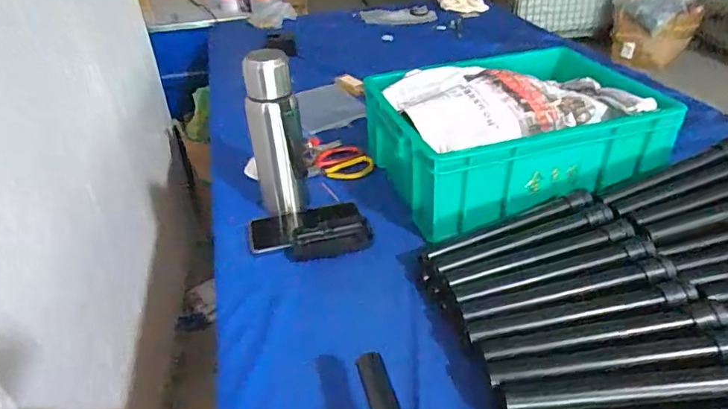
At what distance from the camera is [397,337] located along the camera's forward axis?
1.823ft

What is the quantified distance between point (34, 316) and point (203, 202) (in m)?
0.886

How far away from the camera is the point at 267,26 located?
1.543 meters

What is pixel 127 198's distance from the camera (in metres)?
1.206

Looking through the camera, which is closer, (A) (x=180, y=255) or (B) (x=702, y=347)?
(B) (x=702, y=347)

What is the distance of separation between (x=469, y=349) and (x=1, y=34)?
28.95 inches

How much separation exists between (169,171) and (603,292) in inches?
53.04

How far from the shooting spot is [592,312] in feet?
1.732

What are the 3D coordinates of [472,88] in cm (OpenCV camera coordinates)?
(16.4, -17.7, 74.0)

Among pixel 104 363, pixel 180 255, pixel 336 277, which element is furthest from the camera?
pixel 180 255

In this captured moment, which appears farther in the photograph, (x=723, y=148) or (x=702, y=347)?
(x=723, y=148)

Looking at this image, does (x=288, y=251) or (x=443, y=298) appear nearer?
(x=443, y=298)

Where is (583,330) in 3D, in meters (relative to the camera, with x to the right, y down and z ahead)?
(0.221, 0.125, 0.510)

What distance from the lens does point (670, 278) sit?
55.0 centimetres

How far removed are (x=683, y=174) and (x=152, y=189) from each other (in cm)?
139.3

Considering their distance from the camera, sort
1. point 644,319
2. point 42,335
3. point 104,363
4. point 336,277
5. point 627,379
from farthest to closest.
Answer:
point 104,363, point 42,335, point 336,277, point 644,319, point 627,379

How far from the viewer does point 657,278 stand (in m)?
0.550

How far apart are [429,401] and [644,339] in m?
0.217

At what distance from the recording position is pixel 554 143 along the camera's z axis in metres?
0.655

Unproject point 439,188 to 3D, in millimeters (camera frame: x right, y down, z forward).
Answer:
(97, -23, 639)

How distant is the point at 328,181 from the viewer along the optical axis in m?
0.839

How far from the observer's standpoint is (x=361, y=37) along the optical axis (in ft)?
4.890

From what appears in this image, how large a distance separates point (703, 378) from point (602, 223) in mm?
220
